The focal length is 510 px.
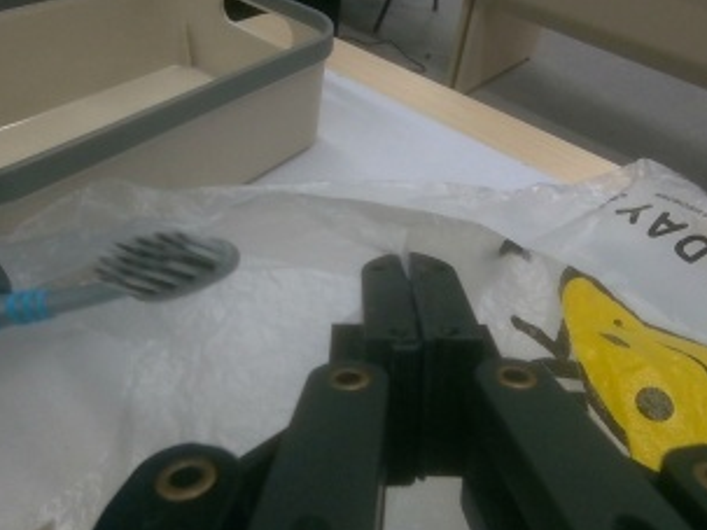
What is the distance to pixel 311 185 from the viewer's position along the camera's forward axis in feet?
1.21

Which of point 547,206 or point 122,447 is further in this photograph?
point 547,206

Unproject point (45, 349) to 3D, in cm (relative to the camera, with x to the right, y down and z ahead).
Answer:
(-15.9, 4.3, 26.2)

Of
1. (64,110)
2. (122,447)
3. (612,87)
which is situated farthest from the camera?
(612,87)

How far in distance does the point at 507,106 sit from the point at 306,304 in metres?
1.82

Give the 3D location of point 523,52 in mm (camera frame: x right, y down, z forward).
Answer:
(713, -889, 2102)

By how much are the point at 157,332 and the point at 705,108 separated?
7.927ft

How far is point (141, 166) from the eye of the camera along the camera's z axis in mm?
276

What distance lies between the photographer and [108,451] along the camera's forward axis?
0.754ft

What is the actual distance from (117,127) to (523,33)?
83.13 inches

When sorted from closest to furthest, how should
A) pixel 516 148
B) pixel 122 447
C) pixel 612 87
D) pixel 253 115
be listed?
pixel 122 447, pixel 253 115, pixel 516 148, pixel 612 87

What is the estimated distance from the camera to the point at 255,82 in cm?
30.5

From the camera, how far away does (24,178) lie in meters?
0.23

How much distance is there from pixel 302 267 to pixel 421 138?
0.18 metres

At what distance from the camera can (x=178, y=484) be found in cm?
5.6

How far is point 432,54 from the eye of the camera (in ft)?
6.85

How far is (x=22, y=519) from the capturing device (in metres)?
0.21

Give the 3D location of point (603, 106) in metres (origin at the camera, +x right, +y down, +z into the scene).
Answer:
(0.973, -0.619, 1.953)

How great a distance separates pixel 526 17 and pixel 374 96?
1.35 metres

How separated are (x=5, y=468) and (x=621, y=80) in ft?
8.05

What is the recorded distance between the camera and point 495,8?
1.72m

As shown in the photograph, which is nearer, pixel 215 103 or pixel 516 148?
pixel 215 103
